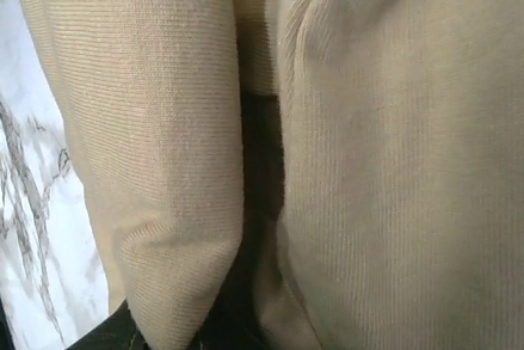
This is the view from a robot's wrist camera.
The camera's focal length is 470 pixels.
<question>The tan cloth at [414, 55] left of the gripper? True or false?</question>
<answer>False</answer>
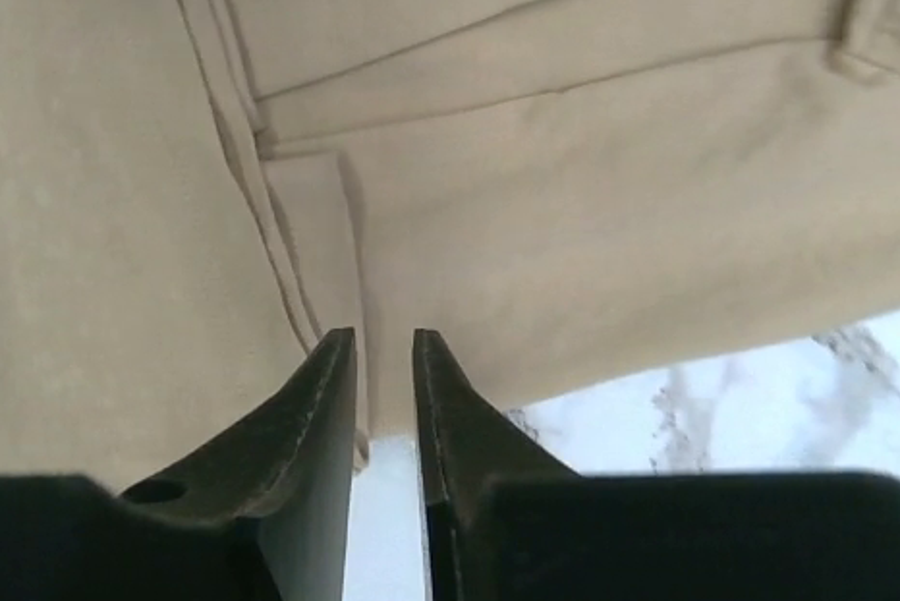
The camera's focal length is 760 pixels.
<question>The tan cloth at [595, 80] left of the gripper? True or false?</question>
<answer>False</answer>
